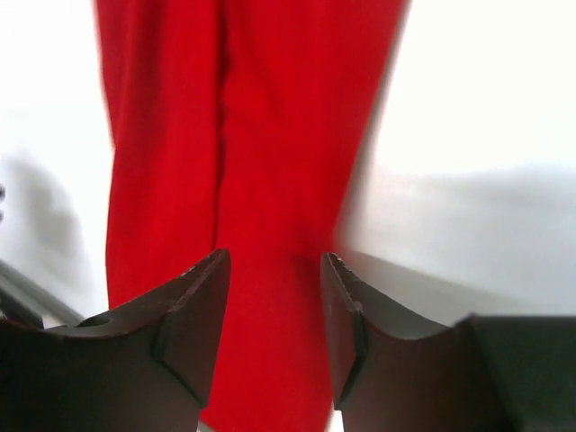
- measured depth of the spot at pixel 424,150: 13.7 cm
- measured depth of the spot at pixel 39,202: 35.0 cm
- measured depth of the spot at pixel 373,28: 12.9 cm
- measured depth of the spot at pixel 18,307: 45.7 cm
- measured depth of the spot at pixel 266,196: 17.9 cm
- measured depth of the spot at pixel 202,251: 21.8 cm
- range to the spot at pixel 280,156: 16.7 cm
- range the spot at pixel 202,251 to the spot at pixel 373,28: 15.2 cm
